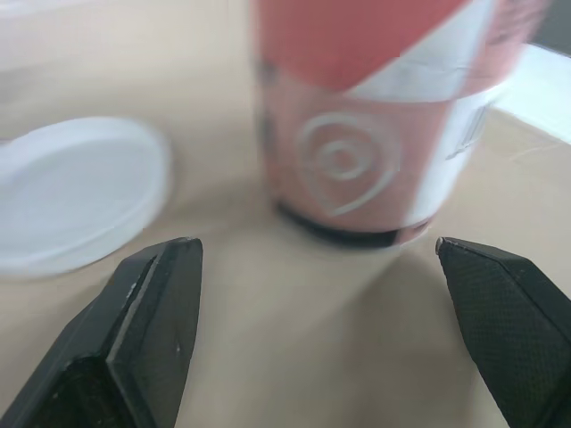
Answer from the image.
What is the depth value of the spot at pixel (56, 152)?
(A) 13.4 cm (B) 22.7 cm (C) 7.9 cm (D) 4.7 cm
A
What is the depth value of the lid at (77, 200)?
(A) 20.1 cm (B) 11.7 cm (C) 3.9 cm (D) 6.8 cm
B
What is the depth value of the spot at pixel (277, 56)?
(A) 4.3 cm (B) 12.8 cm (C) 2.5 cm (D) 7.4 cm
D
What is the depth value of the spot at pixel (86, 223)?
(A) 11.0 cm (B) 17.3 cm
A
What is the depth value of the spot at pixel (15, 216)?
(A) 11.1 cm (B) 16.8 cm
A
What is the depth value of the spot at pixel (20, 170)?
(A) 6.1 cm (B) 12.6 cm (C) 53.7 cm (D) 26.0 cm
B
